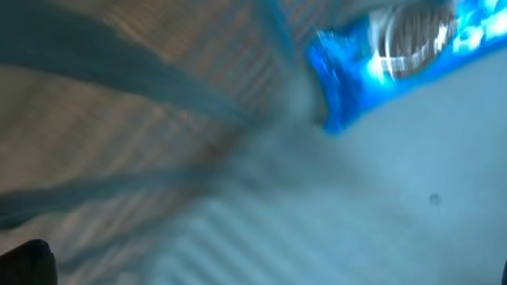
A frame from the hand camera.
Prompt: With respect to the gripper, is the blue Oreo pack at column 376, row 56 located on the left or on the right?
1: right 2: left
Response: 1

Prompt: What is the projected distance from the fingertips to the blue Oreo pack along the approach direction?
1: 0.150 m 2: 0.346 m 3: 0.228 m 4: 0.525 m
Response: 1

